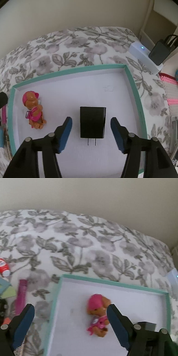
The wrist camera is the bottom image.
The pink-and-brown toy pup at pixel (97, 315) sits 0.174 m from the camera.
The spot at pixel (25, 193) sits 0.312 m from the camera.
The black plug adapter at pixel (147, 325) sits 0.172 m from the camera.
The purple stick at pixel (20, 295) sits 0.177 m from the camera.
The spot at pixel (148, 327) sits 0.171 m from the camera.
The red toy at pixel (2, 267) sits 0.187 m from the camera.
